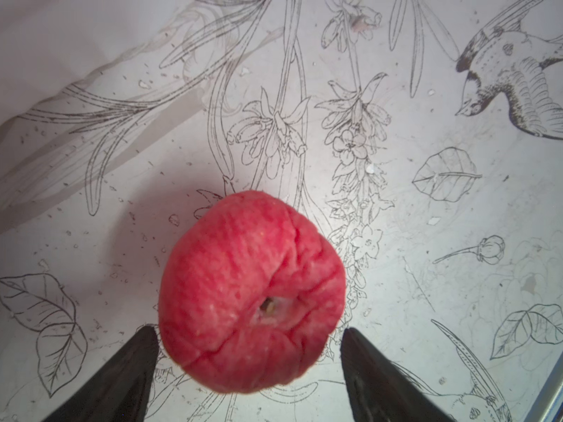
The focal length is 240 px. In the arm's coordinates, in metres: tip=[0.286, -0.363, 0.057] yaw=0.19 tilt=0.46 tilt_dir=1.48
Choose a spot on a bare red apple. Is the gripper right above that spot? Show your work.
Bare red apple: pixel (252, 292)
Going straight down, the gripper lands at: (251, 340)
Gap right in the image ≈ -0.002 m
Gap up in the image ≈ 0.026 m
Image right, in the arm's axes = (cos(yaw), sin(yaw)) = (cos(0.19), sin(0.19)) = (0.982, 0.189)
Image up, in the arm's axes = (-sin(yaw), cos(yaw)) = (-0.189, 0.982)
Move = gap right × image right + gap up × image up = -0.002 × (0.982, 0.189) + 0.026 × (-0.189, 0.982) = (-0.007, 0.025) m
Target = tip + move = (0.286, -0.363) + (-0.007, 0.025) = (0.279, -0.338) m
Distance to move = √((-0.007)² + 0.025²) = 0.026 m
Lined up (within 0.02 m)? 0.026 ≥ 0.02, so no
